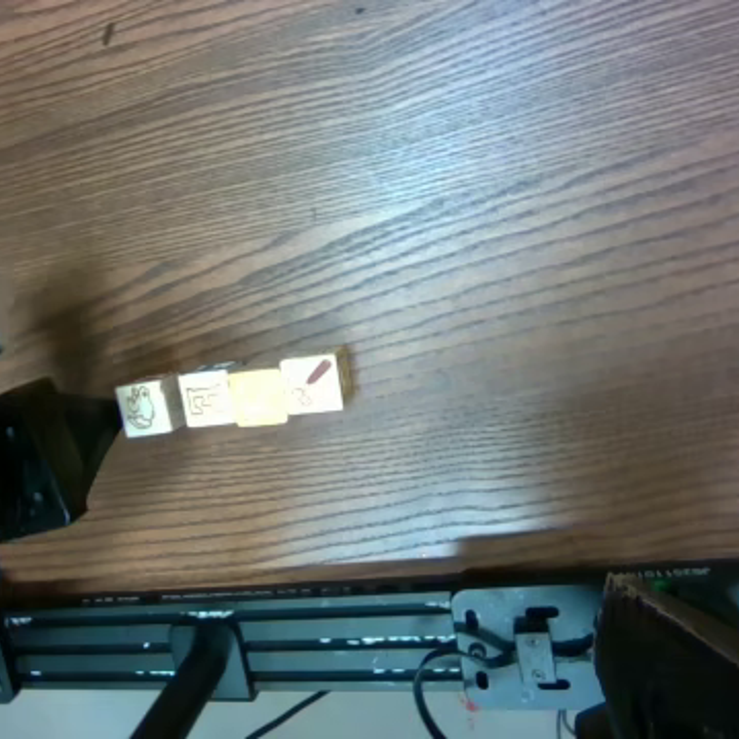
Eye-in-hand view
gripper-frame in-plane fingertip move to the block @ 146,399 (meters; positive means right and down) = [-0.07, 0.10]
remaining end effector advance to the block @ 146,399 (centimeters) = 26
